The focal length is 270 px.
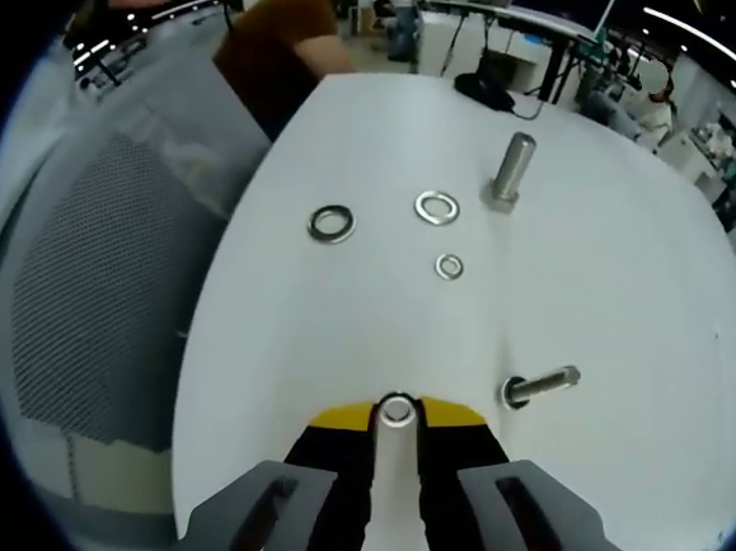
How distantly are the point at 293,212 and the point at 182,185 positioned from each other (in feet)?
0.371

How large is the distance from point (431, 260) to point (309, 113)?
268 mm

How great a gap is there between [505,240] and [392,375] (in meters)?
0.130

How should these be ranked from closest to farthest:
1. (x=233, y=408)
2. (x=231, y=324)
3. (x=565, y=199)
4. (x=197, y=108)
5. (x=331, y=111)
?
(x=233, y=408), (x=231, y=324), (x=197, y=108), (x=565, y=199), (x=331, y=111)

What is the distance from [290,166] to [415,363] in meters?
0.209

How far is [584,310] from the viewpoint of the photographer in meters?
0.152

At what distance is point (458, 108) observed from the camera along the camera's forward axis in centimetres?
30.6

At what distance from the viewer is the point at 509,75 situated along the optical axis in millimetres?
1557

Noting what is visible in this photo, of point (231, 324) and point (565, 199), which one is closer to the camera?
point (231, 324)

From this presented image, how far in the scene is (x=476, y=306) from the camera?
160 millimetres

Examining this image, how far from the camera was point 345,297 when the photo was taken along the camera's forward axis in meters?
0.167

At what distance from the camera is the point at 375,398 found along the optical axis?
13.5cm

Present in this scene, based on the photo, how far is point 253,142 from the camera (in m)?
0.264

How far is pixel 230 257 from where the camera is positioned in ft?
0.618

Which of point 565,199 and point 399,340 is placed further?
point 565,199

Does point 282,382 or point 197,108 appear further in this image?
point 197,108

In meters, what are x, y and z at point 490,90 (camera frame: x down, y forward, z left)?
(-0.280, 0.304, -0.176)

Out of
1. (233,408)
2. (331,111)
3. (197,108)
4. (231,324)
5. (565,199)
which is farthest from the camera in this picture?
(331,111)

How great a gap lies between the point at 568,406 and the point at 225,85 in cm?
41.1

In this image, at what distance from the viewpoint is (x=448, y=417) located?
0.083 m

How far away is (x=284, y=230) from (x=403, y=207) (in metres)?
0.094

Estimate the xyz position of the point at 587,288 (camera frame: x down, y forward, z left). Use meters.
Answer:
(0.010, 0.161, -0.172)

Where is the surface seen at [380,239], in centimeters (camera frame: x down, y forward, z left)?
(-2.6, 18.9, -0.9)
